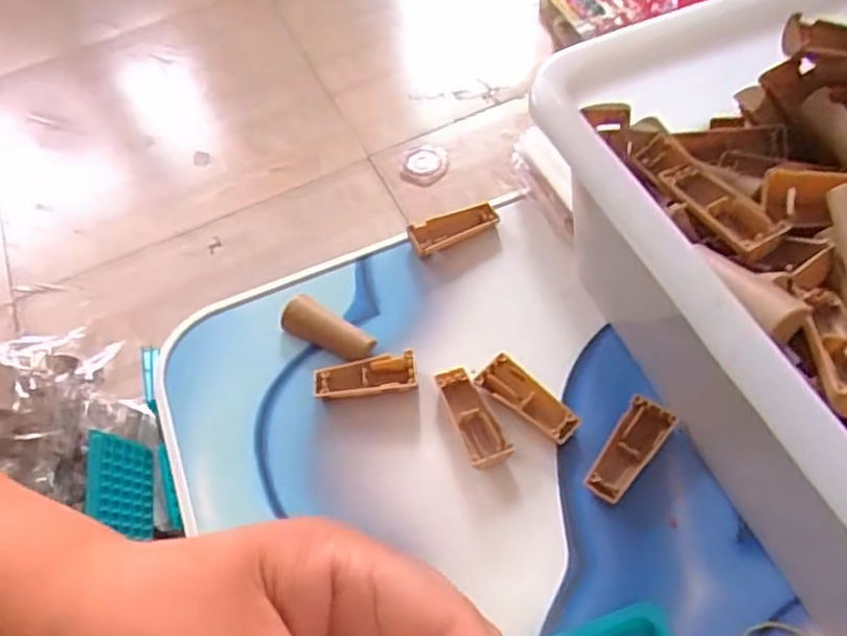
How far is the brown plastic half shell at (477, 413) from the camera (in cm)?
31.7
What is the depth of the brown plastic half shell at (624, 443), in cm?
30.2
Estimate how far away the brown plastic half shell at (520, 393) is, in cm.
31.9
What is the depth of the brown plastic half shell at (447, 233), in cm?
38.1
